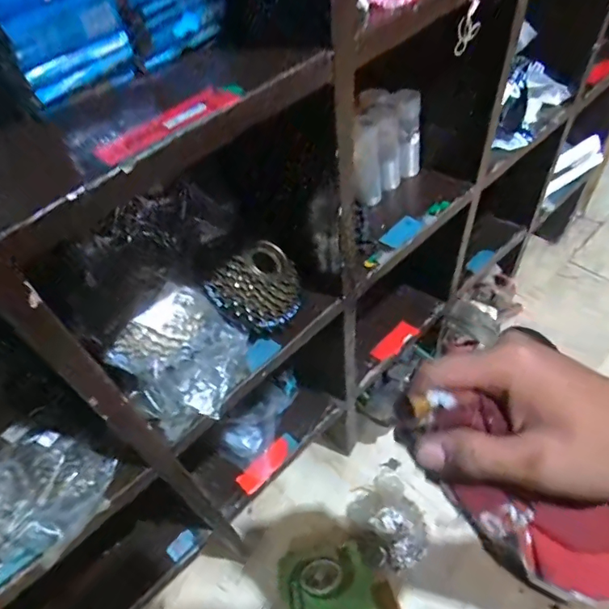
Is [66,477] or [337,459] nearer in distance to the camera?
[66,477]

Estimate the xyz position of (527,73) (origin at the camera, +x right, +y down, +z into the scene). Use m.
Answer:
(0.269, -0.278, 0.575)

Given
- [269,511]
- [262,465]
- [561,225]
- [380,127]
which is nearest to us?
[380,127]

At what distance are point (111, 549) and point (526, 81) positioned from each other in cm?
75.4

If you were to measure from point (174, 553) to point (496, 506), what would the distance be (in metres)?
0.420

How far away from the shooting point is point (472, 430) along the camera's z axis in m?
0.241

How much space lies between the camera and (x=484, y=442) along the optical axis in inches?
9.14

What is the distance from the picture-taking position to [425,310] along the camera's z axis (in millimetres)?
706

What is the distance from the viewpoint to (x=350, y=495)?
2.396 feet

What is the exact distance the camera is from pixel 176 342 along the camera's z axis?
0.384 meters

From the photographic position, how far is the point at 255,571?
698 mm

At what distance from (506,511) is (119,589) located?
51.3 centimetres

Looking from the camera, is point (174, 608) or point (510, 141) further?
point (174, 608)

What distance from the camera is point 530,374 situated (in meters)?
0.237

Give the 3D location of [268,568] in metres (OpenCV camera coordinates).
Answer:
(-0.053, 0.388, 0.700)

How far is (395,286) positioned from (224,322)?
0.352 metres

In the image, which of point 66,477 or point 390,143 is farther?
point 390,143

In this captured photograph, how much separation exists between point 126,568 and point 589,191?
108.5 cm

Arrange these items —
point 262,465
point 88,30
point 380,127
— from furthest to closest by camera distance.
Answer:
point 262,465
point 380,127
point 88,30

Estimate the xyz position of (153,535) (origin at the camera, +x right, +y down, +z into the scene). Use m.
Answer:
(-0.184, 0.281, 0.581)

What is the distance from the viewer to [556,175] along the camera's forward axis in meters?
0.829

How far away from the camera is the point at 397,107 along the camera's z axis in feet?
1.658

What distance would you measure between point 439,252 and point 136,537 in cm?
52.6
